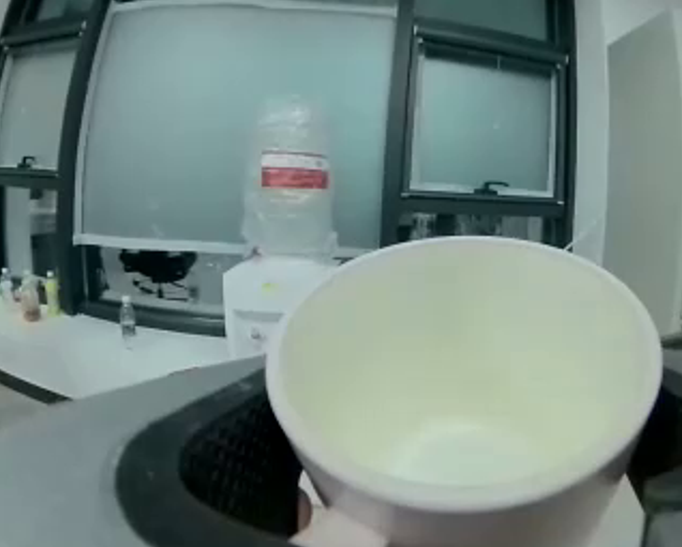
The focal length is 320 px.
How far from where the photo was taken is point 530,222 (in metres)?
1.563

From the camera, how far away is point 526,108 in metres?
1.275

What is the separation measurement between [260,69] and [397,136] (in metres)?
0.725

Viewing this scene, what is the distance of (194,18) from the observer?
1.339 meters

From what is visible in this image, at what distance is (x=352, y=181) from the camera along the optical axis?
145.1 centimetres

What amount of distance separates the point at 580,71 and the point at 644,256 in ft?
3.284

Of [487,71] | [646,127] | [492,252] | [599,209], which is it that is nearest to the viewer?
[492,252]

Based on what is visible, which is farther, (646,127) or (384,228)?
(384,228)

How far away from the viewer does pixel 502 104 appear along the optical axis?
128.4 cm

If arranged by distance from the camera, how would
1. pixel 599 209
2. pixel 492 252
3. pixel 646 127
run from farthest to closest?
pixel 599 209 > pixel 646 127 > pixel 492 252

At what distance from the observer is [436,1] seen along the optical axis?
48.88 inches

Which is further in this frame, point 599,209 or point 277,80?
point 277,80

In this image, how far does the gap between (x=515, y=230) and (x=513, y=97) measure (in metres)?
0.739

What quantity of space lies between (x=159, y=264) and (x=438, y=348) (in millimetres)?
1853

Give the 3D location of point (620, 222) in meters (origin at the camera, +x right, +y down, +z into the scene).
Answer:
(1.090, -0.159, 0.957)

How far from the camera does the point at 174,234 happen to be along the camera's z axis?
5.219 ft

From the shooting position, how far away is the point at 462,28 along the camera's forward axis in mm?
1143

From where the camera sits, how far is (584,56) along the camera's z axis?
1.025 metres

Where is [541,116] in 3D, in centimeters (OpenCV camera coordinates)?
(97.6, -77.7, 127.6)

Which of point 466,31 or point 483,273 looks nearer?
point 483,273

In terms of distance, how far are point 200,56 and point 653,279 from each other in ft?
7.123

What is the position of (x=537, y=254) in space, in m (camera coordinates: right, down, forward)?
(0.062, -0.004, 0.091)

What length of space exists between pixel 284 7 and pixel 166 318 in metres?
1.598
